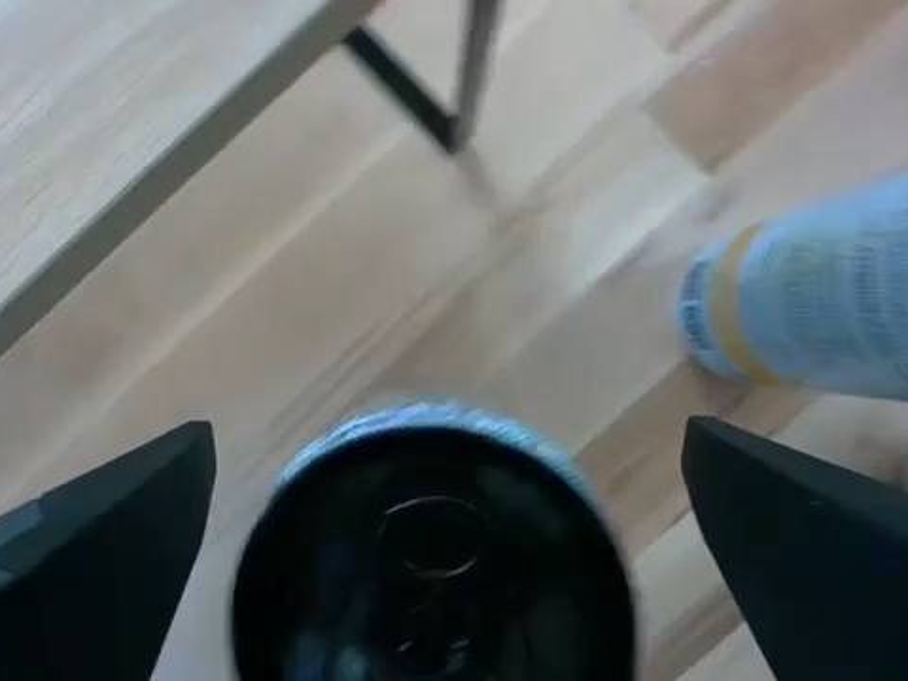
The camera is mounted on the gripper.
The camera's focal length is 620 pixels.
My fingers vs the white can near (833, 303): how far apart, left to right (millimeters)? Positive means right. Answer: +92
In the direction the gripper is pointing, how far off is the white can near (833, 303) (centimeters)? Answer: 3.9
